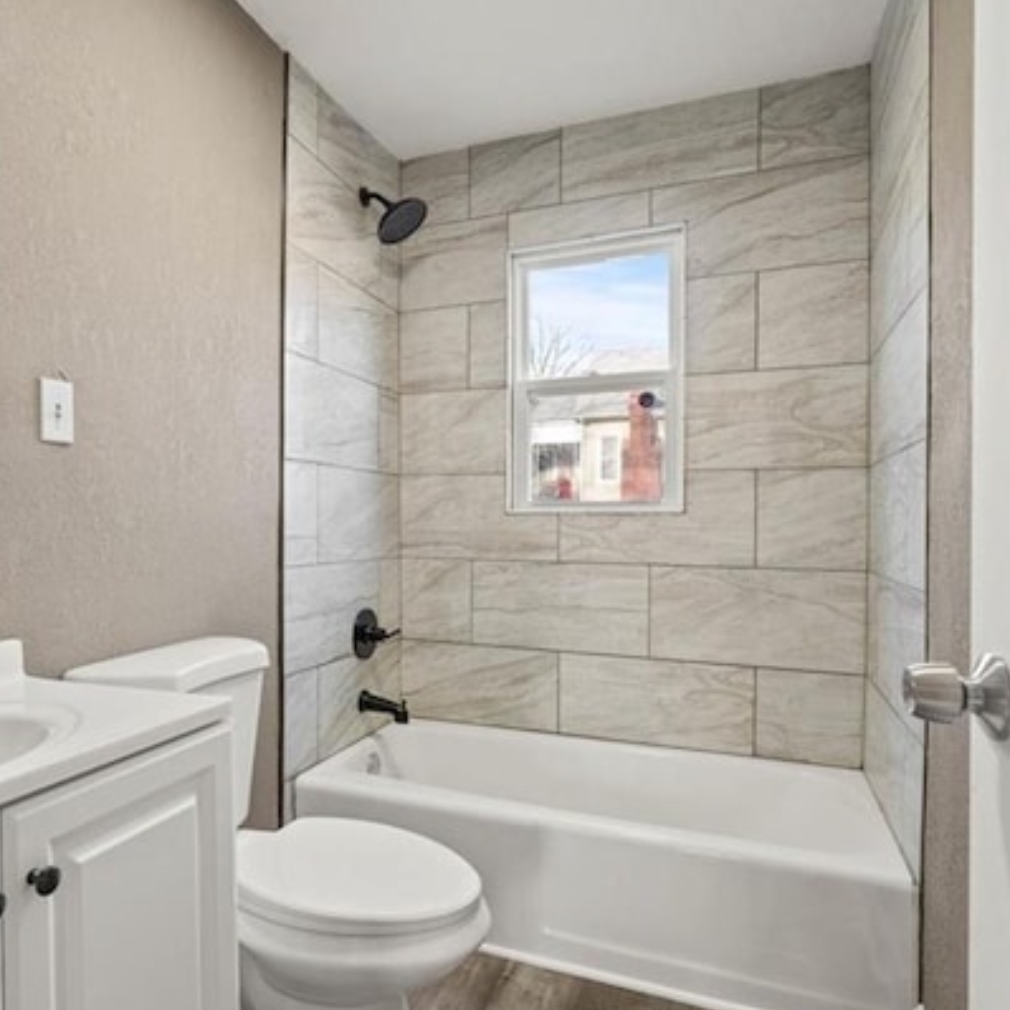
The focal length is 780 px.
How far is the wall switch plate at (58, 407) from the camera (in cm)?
153.7
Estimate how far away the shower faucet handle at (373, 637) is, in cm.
269.3
